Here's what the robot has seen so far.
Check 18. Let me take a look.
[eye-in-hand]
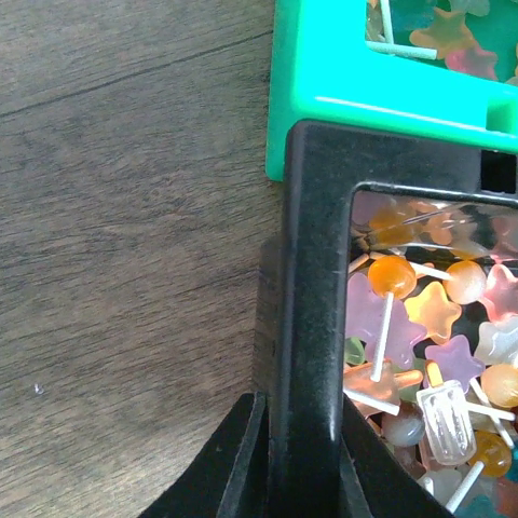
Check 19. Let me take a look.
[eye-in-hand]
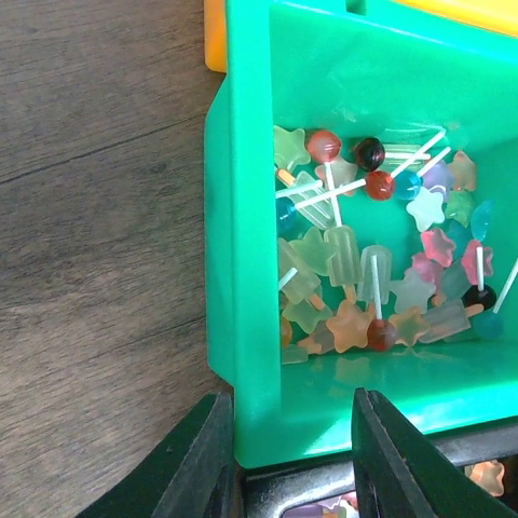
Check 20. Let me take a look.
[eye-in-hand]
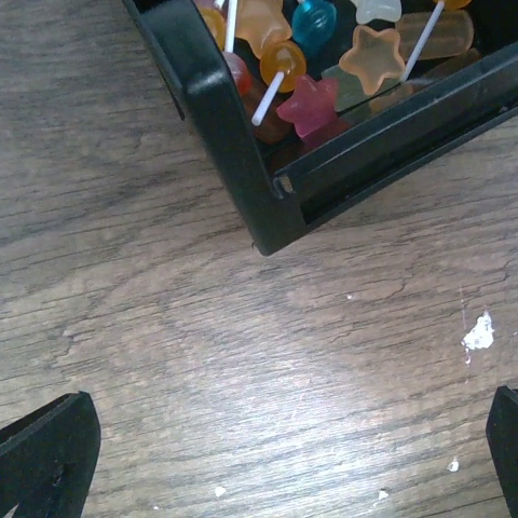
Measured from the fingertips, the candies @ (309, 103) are 97 millimeters away.
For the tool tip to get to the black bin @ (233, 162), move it 13 millimeters to the left, 53 millimeters up and 17 millimeters forward.
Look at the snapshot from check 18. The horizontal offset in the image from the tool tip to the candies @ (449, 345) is 52 millimeters to the right.
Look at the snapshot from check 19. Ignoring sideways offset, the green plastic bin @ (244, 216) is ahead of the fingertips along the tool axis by 22 millimeters.
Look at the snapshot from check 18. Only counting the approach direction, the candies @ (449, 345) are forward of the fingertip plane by 45 millimeters.
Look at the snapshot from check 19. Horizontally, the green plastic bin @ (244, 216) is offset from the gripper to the left.
